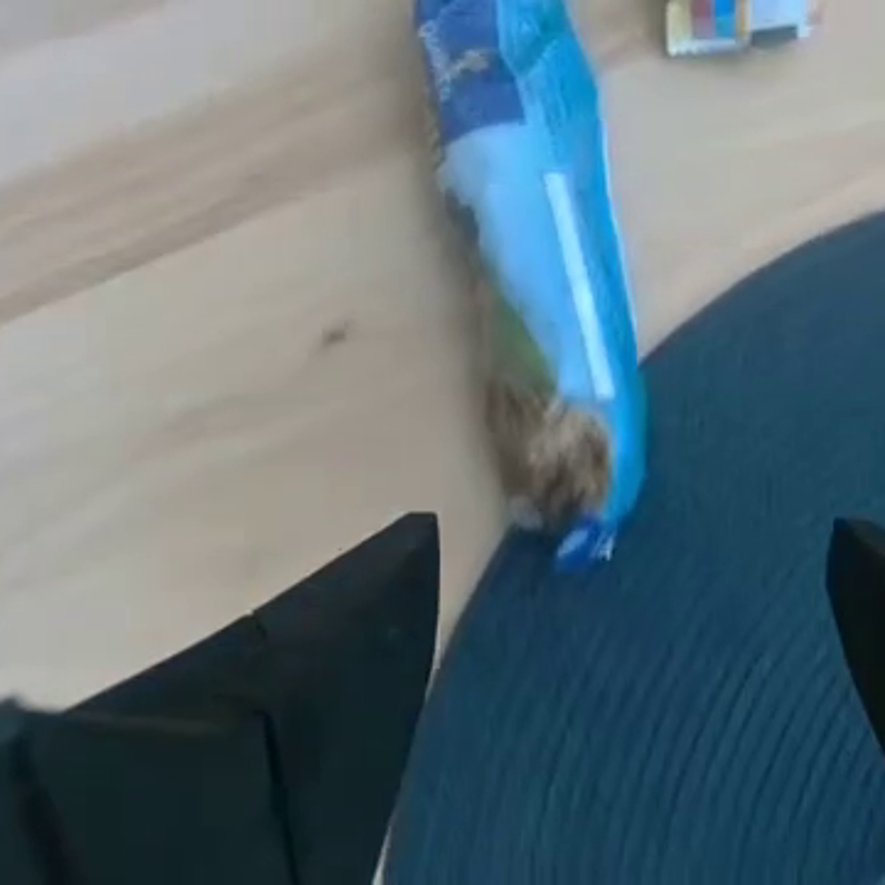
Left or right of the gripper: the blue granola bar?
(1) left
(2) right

1

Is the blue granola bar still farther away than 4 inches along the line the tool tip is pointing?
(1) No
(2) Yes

1

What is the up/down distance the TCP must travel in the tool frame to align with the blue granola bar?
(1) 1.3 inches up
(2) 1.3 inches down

1

